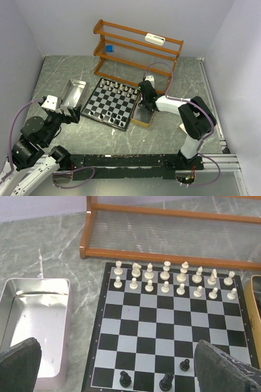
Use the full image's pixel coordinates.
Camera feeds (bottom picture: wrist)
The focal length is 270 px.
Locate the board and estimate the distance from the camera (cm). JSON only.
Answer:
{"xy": [169, 329], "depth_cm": 47.1}

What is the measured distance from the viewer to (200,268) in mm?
527

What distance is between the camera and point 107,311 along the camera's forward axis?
48.9 centimetres

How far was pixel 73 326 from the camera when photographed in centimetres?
48.4

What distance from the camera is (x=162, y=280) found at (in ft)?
1.79

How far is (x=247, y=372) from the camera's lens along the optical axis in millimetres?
94

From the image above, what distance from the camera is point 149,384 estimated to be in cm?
40.3

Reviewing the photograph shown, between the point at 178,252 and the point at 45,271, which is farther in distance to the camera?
the point at 178,252

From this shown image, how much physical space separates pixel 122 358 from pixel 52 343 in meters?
0.13

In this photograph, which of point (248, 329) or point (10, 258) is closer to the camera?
point (248, 329)

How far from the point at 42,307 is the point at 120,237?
0.26 metres

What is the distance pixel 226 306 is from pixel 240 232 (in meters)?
0.27

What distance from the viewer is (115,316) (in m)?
0.48

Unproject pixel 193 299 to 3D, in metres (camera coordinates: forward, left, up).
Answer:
(0.519, -0.122, -0.011)

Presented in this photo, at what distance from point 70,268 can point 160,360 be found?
0.920 ft

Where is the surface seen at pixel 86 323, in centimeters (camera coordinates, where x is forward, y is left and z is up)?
(49.1, 8.0, -5.3)

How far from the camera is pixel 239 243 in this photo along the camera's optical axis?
2.168ft
